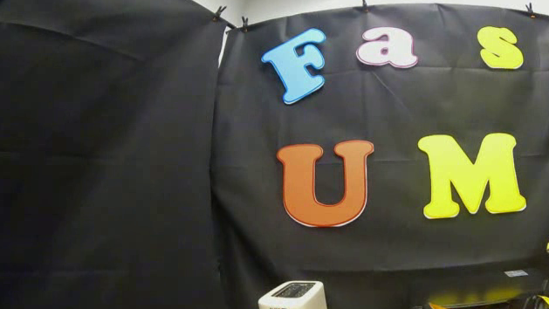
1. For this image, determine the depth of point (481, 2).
That's 82.7 centimeters.
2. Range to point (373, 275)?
Maybe 68.3 centimeters.
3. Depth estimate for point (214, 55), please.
Approximately 103.3 centimeters.
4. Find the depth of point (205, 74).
I'd say 98.5 centimeters.
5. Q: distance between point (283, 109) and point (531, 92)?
Around 89.8 centimeters, point to point.
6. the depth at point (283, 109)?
Roughly 97.3 centimeters from the viewpoint.
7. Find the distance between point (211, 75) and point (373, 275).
I get 94.6 centimeters.
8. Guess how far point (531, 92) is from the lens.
It's about 64.6 centimeters away.
